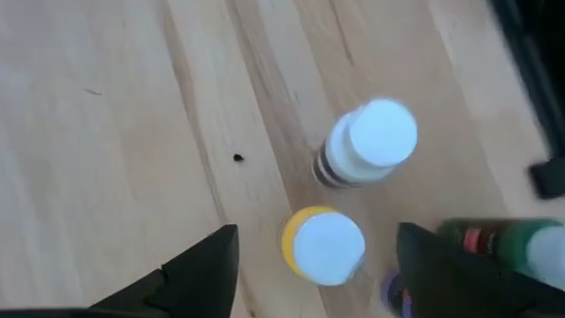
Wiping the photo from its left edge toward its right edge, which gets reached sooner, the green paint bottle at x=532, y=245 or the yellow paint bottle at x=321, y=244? the yellow paint bottle
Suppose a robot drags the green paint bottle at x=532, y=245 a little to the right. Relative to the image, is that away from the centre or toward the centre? away from the centre
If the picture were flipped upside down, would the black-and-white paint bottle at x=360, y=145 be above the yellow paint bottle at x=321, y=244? no
